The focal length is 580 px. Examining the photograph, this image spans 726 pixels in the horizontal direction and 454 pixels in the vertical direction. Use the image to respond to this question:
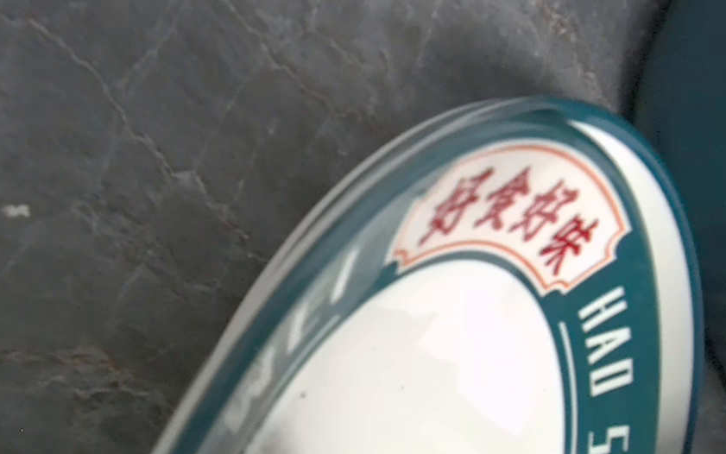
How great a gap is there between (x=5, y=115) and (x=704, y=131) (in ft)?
0.640

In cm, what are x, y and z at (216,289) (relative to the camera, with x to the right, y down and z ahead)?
(-3.2, 1.3, 12.1)

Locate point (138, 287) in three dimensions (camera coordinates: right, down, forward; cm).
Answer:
(-4.4, 1.1, 10.8)

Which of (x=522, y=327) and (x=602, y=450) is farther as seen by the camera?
(x=602, y=450)

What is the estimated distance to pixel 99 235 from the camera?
101mm

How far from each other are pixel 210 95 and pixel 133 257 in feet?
0.113

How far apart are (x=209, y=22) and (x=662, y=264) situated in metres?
0.139

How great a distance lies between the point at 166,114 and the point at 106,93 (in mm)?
13

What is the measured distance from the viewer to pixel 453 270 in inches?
5.62

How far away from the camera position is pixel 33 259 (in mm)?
92

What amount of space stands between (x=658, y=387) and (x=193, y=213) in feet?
0.512

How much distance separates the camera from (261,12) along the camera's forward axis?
0.123 meters

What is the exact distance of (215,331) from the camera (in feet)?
0.399

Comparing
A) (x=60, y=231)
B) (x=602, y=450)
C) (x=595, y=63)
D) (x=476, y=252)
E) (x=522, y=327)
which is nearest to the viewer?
(x=60, y=231)

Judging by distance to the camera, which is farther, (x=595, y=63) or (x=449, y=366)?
(x=595, y=63)

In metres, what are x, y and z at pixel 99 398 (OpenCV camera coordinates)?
(-0.051, 0.032, 0.103)

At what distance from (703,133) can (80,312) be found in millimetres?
187

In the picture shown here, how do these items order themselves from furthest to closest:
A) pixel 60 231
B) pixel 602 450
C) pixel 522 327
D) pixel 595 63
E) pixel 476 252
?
pixel 595 63 → pixel 602 450 → pixel 522 327 → pixel 476 252 → pixel 60 231

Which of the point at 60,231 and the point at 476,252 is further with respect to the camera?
the point at 476,252

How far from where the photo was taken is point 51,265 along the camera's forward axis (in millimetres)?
95

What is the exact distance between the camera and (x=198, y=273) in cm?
11.8

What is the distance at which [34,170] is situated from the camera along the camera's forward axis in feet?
0.300

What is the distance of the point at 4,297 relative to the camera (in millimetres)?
89
